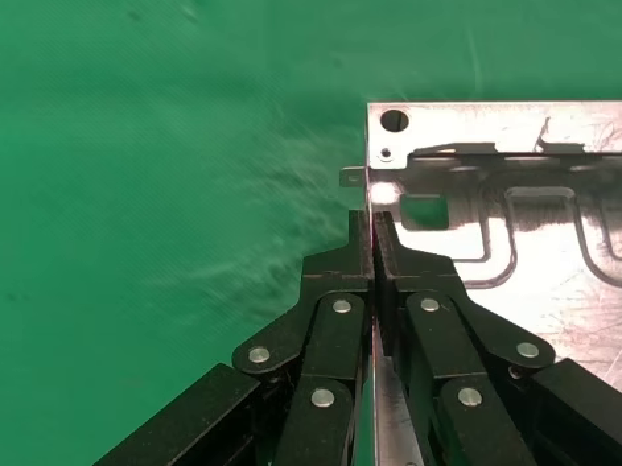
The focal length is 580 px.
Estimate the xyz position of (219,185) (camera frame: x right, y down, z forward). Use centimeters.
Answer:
(-2.9, -1.6, 18.9)

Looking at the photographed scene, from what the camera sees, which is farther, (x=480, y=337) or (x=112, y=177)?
(x=112, y=177)

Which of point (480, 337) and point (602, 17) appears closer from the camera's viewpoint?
point (480, 337)

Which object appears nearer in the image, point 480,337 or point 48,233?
point 480,337

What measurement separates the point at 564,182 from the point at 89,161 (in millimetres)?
149

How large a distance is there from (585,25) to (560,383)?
0.151 meters

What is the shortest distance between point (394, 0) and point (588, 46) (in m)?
0.069

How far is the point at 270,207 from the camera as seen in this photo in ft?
0.613

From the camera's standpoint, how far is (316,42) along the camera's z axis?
19.6cm

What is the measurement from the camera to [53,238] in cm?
18.8

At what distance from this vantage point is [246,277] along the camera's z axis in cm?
18.3

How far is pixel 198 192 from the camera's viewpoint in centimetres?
18.9

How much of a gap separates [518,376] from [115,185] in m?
0.142

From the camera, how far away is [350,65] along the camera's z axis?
19.4 centimetres

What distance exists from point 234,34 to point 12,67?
0.077m

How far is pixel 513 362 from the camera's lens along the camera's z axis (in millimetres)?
96

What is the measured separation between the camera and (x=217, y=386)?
9.5 cm

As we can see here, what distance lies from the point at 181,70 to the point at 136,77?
0.015 metres

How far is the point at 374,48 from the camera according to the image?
194mm

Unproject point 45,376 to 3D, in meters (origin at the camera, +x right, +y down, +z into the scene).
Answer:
(-0.081, 0.044, 0.181)

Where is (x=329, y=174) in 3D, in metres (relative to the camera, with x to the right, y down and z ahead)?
(0.006, -0.019, 0.188)
